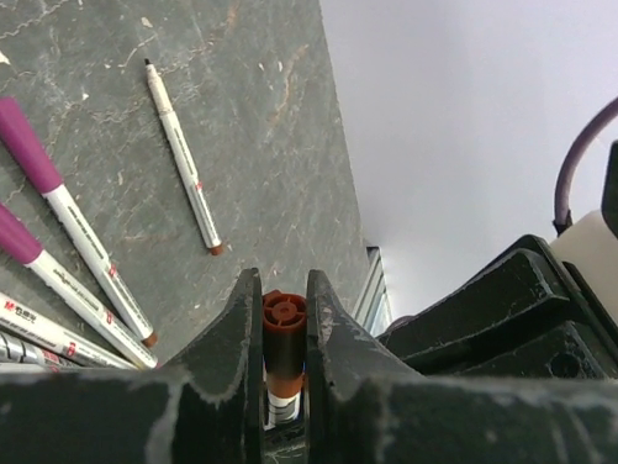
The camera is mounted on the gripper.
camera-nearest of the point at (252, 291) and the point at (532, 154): the point at (252, 291)
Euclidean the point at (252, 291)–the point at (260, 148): 0.311 m
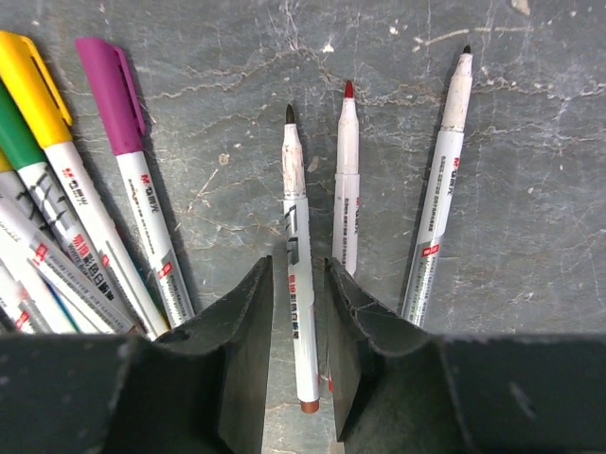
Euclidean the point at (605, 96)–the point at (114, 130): 0.197 m
